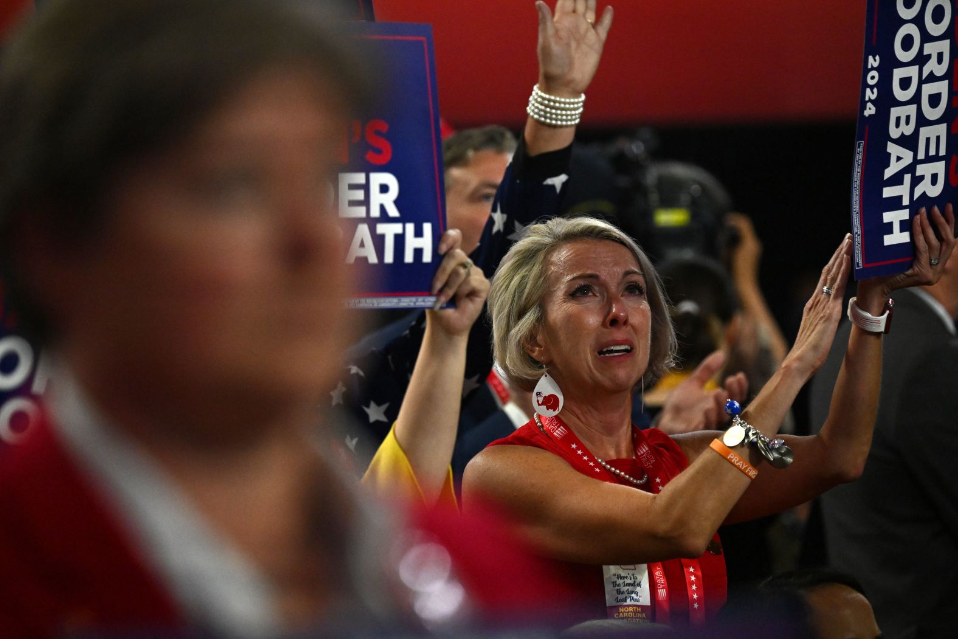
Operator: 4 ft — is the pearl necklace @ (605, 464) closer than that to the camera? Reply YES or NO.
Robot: NO
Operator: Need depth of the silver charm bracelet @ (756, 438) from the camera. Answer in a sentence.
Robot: The photo places the silver charm bracelet @ (756, 438) at a depth of 7.0 ft.
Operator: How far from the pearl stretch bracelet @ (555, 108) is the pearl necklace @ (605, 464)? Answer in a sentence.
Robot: The direct distance between the pearl necklace @ (605, 464) and the pearl stretch bracelet @ (555, 108) works out to 1.6 ft.
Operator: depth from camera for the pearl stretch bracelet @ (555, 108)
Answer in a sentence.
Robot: The pearl stretch bracelet @ (555, 108) is at a depth of 7.4 ft.
